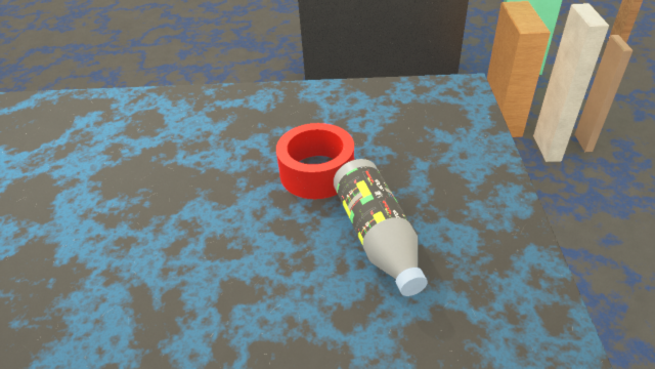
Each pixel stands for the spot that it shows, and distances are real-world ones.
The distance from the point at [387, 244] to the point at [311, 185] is 15.5 centimeters.
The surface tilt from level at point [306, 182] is 90°.
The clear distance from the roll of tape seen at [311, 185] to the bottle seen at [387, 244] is 0.7 centimeters.
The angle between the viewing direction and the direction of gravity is 47°.
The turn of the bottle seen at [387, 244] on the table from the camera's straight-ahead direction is 15°.
